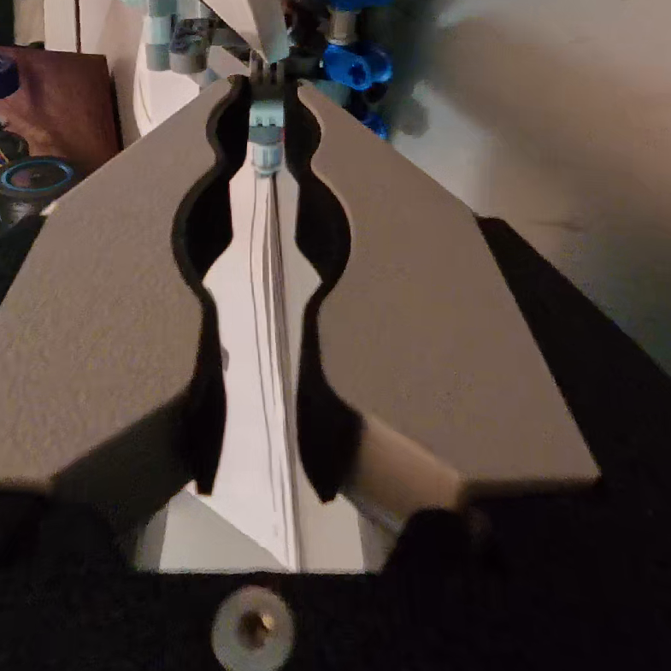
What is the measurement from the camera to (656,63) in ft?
0.340

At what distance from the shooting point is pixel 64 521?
0.064 m

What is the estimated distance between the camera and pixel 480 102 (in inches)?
5.31

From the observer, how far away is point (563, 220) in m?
0.124

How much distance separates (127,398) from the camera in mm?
73

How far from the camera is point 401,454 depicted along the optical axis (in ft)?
0.238

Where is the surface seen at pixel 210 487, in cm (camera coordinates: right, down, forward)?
(-4.9, 5.2, 27.8)

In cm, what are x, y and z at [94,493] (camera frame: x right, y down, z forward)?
(-2.3, 1.4, 6.9)

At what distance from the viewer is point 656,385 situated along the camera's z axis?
8.1 centimetres

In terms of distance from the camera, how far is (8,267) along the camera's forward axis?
84 mm

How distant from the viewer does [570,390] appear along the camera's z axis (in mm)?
79
